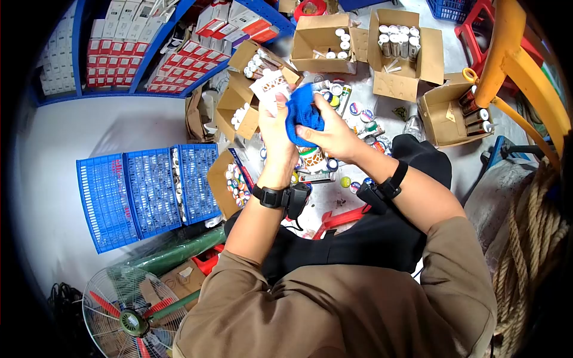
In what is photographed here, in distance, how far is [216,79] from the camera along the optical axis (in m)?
1.513

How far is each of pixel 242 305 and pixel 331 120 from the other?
0.334m

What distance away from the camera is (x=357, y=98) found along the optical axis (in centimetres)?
90.0

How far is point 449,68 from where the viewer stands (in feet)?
1.995

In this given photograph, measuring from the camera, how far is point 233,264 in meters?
0.315

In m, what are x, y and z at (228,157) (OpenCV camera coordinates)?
(-0.568, -0.155, 1.456)

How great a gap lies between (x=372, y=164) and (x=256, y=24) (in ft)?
3.157

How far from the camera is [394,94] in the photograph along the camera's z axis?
631 mm

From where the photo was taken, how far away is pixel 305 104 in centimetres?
27.7

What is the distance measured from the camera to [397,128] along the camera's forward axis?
32.81 inches

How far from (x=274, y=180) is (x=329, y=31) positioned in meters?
0.906

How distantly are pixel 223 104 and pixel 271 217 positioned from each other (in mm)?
1072

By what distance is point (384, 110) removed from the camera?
84.1 centimetres

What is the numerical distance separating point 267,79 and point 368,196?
0.934 ft

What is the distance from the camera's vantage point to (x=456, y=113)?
643 mm

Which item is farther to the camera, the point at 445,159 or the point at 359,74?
the point at 359,74

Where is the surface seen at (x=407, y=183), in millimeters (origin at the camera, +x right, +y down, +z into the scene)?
(191, 13, 277)

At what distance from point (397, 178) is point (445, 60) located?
961mm

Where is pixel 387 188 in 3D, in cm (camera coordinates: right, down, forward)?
(16.3, 2.1, 30.0)
